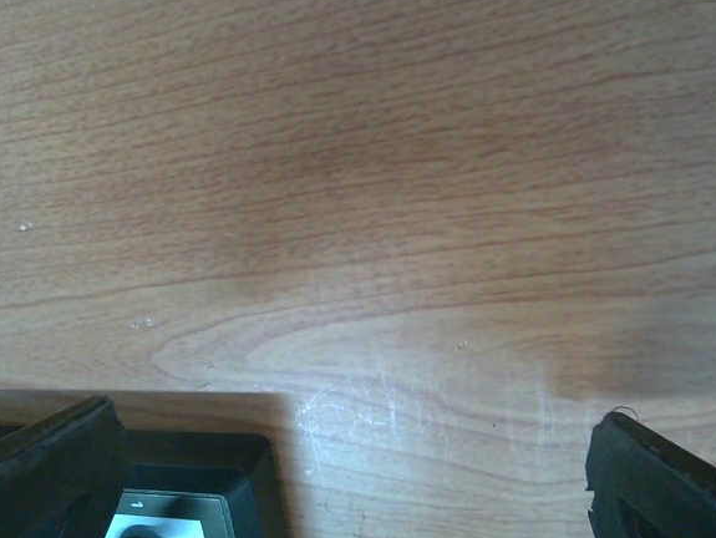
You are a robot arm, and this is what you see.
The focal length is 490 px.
What distance separates the point at x=169, y=29 from the camera? [millimetres] 100 millimeters.
What distance separates the point at x=158, y=162 from the camera? [millimetres] 109 millimeters.
What distance separates the point at x=30, y=155 from the camera? [millimetres] 115 millimeters.
What distance separates the point at x=417, y=49 from the camera? [millimetres] 92 millimeters.
What distance separates the point at x=335, y=409 from the camera? [millimetres] 119 millimeters.
What distance separates the point at x=502, y=173 from the camera? [millimetres] 96 millimeters.
